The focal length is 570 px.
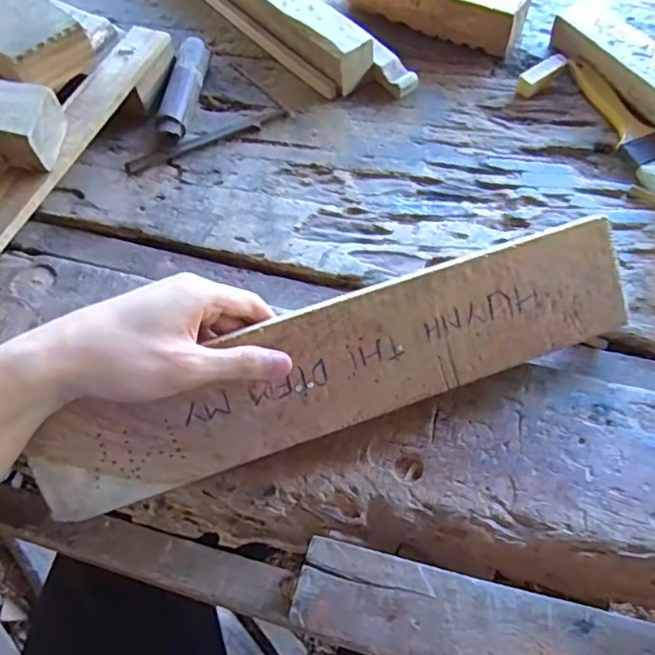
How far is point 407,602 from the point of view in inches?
12.73

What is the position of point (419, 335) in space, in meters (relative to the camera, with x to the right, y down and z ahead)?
(0.060, 0.005, 0.364)

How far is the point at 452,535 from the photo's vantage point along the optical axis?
35.8 centimetres

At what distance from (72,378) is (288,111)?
0.357 metres

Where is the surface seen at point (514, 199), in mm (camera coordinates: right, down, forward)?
(161, -111, 480)

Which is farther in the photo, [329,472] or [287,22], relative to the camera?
[287,22]

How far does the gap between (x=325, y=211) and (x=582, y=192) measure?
0.728 ft

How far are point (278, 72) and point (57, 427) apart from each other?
1.346ft

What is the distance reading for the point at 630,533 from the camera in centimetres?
33.2

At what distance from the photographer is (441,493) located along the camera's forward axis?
14.06 inches

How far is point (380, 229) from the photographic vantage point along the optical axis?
18.76 inches

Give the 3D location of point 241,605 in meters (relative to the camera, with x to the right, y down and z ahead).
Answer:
(-0.054, 0.174, 0.357)

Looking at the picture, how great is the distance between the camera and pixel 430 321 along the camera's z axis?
36.4 cm

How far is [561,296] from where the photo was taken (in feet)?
1.233

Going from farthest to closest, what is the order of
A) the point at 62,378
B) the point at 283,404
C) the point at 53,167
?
the point at 53,167 → the point at 283,404 → the point at 62,378

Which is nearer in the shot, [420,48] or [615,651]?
[615,651]

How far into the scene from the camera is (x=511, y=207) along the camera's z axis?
1.565ft

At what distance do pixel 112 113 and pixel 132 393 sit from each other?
308 mm

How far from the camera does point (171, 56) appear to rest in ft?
1.854

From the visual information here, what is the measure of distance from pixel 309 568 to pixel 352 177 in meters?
0.327

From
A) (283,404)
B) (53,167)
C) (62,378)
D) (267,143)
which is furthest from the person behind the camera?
(267,143)

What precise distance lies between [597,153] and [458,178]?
13.4 centimetres

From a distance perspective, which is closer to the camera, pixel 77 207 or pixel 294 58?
pixel 77 207
